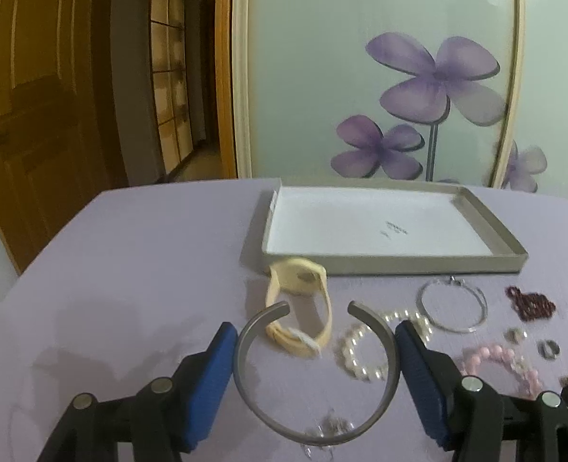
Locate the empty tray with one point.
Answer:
[380, 268]

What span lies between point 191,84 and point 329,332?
3.63 meters

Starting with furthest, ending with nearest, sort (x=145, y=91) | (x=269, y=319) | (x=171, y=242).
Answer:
1. (x=145, y=91)
2. (x=171, y=242)
3. (x=269, y=319)

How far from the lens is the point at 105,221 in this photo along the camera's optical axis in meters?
0.40

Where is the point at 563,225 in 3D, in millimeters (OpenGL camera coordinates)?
(515, 26, -357)

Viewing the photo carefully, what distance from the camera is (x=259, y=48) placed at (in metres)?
0.66

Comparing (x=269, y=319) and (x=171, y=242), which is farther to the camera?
(x=171, y=242)

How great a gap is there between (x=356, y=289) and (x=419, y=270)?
6.8 cm

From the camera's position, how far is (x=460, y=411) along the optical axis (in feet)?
0.18

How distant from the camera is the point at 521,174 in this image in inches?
31.76

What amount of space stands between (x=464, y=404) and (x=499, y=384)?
0.16m

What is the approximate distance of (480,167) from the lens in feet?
2.57

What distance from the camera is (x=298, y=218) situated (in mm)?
372

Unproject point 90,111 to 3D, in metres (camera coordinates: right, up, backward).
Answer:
(-1.078, 0.669, -1.253)

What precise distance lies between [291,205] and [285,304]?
277 millimetres

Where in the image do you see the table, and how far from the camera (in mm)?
[137, 277], 286 mm

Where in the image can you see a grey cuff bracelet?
(315, 372)

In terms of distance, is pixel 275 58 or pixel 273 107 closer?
pixel 275 58

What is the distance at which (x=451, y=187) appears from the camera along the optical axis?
403 mm

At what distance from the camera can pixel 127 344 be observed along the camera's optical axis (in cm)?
21.0
